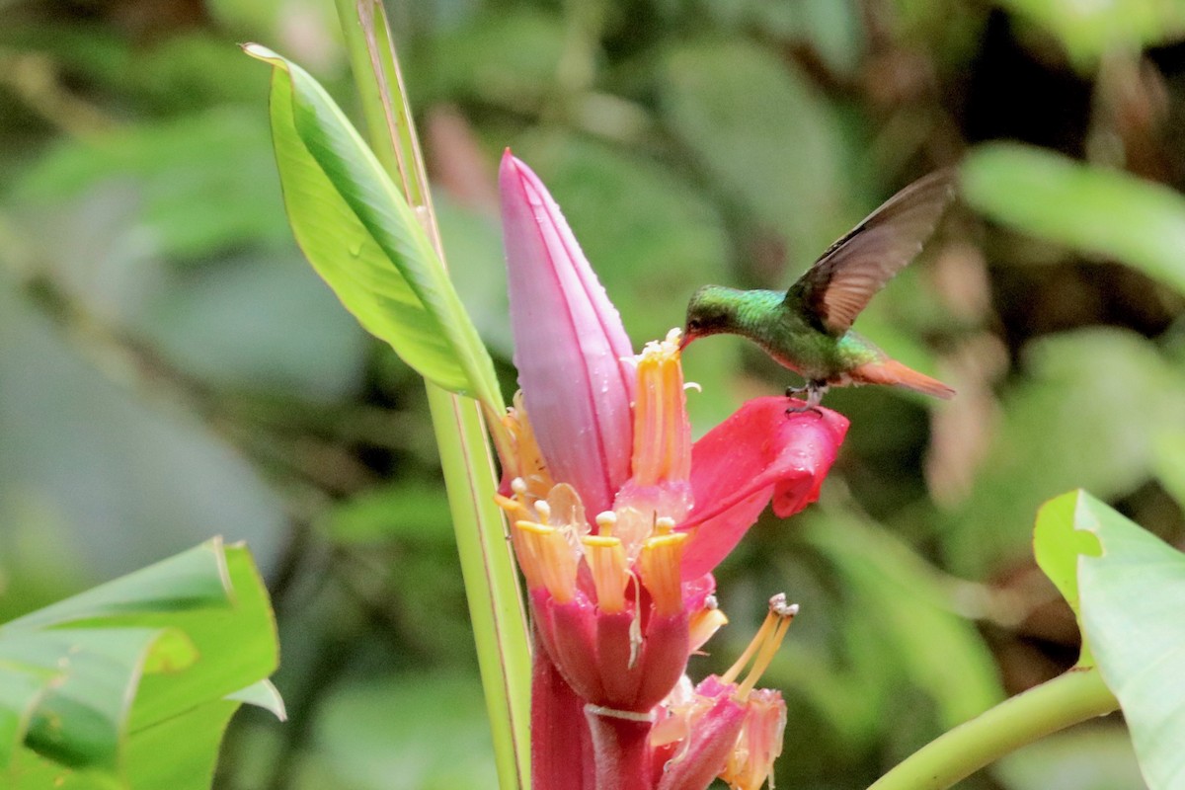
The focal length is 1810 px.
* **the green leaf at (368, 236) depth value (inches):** 21.3
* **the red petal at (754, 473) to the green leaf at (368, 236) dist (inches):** 5.4
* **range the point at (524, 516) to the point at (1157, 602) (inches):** 7.4
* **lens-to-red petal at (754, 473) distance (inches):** 21.6
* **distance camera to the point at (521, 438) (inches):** 21.4
